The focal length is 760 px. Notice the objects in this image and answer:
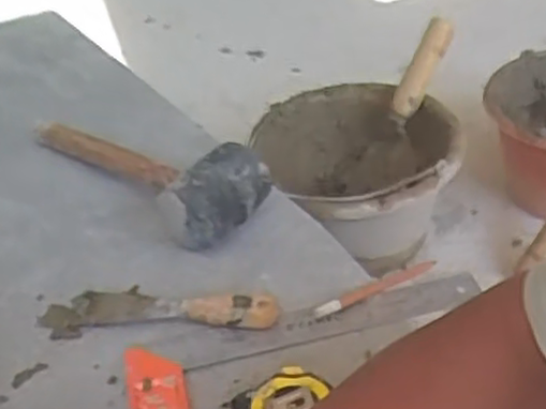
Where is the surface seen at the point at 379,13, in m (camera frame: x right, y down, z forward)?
(0.203, -0.358, 1.445)

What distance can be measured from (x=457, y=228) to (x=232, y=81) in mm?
628

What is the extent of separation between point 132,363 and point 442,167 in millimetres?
400

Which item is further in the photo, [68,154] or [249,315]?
[68,154]

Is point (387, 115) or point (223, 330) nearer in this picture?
point (223, 330)

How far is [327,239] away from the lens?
725 mm

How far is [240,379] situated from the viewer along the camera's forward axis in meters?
0.587

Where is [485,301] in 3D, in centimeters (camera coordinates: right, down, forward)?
(10.2, 4.6, 35.4)

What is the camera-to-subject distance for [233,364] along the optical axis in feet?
1.967

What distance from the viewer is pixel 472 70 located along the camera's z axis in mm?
1360

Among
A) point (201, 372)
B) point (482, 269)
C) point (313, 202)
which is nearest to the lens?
point (201, 372)

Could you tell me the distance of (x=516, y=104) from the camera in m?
0.992

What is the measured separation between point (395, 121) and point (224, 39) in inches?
21.14

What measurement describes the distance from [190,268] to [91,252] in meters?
0.101

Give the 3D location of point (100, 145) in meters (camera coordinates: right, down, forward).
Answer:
(-0.172, -0.059, 0.815)

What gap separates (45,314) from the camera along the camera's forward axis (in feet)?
2.195

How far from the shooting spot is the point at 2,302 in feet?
2.259

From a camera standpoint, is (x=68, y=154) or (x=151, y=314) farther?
(x=68, y=154)

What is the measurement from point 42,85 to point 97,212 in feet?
0.862

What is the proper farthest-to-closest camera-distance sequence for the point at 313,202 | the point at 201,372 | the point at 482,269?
the point at 482,269
the point at 313,202
the point at 201,372

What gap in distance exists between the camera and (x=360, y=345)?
61.0 cm

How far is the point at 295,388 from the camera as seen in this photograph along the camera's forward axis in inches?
20.81

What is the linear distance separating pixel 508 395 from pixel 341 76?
3.656ft
